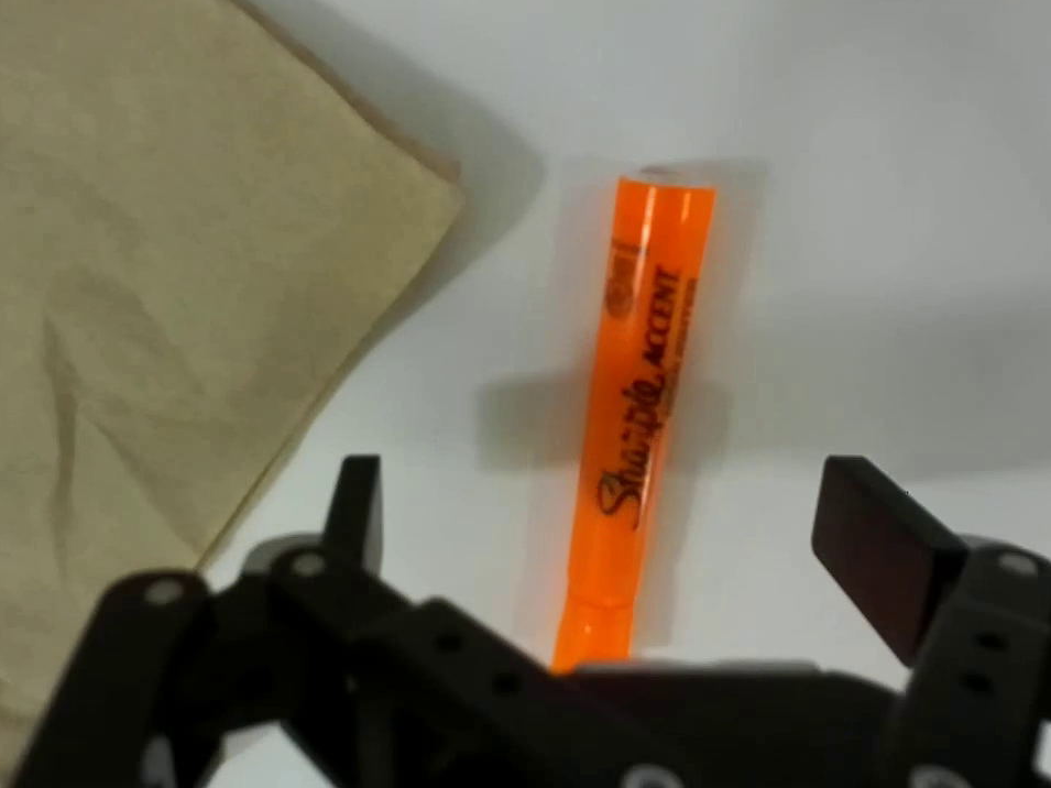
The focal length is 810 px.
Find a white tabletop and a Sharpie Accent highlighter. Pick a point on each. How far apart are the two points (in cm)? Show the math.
White tabletop: pixel (924, 195), depth ≈ 15.8 cm
Sharpie Accent highlighter: pixel (635, 403), depth ≈ 16.1 cm
Difference across the image ≈ 6.9 cm
Depth difference = 16.1 − 15.8 = 0.3 cm
Distance = √(difference across the image² + depth difference²) = √(6.9² + 0.3²) = 6.9 cm
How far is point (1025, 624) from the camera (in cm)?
9.4
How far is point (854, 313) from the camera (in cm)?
16.7
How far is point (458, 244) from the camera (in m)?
0.164
